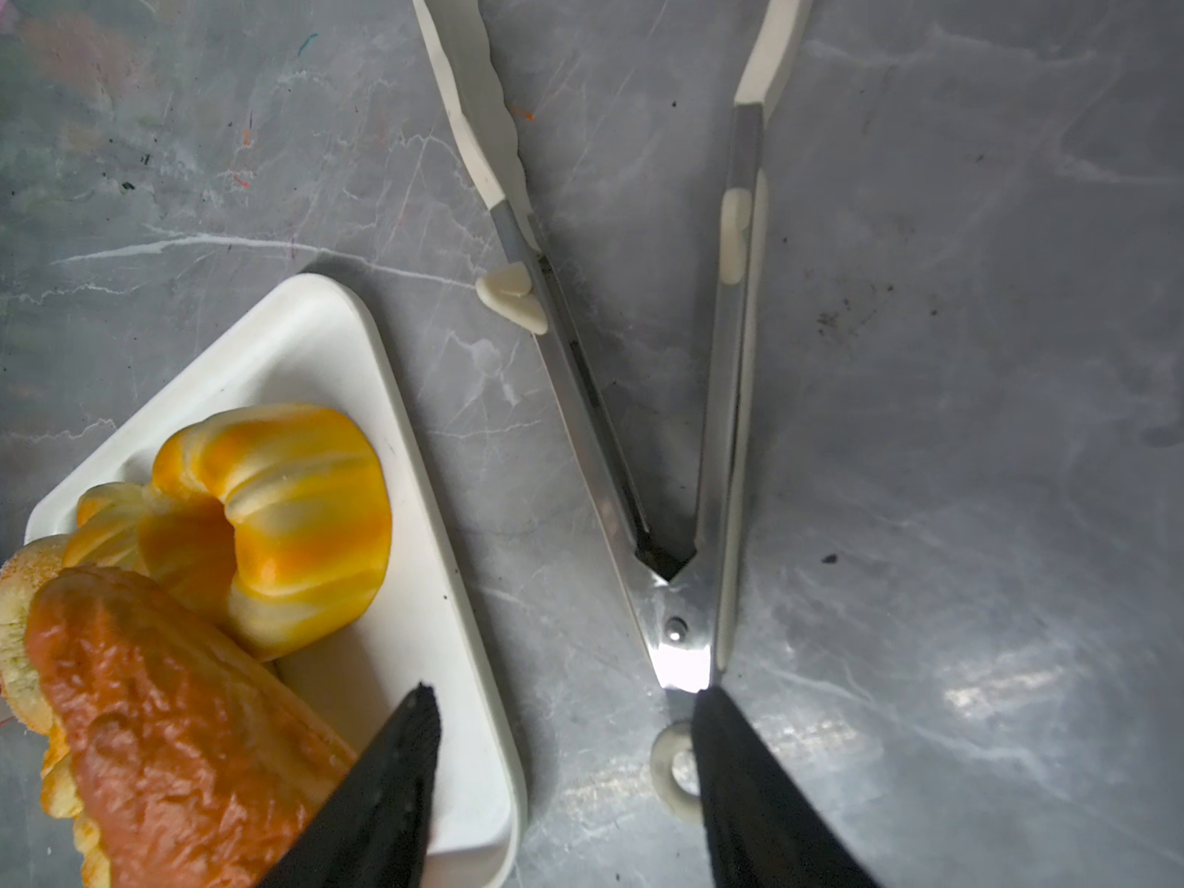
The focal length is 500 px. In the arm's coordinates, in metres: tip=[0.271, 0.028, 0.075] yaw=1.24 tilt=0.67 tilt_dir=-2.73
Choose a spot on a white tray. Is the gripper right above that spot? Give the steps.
White tray: pixel (303, 349)
Going straight down, the gripper lands at: (637, 627)
Gap right in the picture ≈ -0.149 m
Gap up in the picture ≈ 0.084 m
Picture right, in the arm's axes = (cos(yaw), sin(yaw)) = (cos(1.24), sin(1.24)) = (0.325, 0.946)
Picture up, in the arm's axes = (-sin(yaw), cos(yaw)) = (-0.946, 0.325)
Move = gap right × picture right + gap up × picture up = -0.149 × (0.325, 0.946) + 0.084 × (-0.946, 0.325) = (-0.128, -0.114) m
Goal = tip + move = (0.271, 0.028) + (-0.128, -0.114) = (0.143, -0.086) m
Distance to move = √((-0.128)² + (-0.114)²) = 0.171 m
Lined up (within 0.02 m)? 0.171 ≥ 0.02, so no
